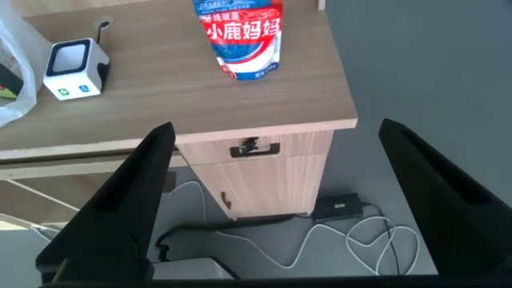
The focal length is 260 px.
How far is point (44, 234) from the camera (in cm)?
117.3
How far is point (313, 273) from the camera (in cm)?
99.6
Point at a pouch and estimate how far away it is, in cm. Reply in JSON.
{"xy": [240, 36], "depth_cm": 46.9}
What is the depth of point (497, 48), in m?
1.536
